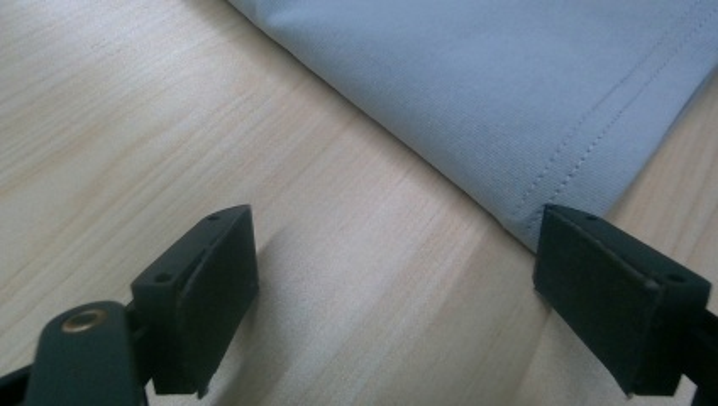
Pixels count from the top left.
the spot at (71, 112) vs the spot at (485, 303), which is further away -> The spot at (71, 112).
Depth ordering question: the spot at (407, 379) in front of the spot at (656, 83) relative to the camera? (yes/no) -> Yes.
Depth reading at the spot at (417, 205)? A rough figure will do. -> 116 millimeters.
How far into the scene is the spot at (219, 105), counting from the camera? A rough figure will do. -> 136 millimeters.
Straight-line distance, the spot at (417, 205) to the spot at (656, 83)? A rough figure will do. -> 87 millimeters.
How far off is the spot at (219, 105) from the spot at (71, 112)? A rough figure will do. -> 54 millimeters.
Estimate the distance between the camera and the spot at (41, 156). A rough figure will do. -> 124 millimeters.
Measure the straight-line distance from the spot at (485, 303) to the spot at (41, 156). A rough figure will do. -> 151 millimeters.
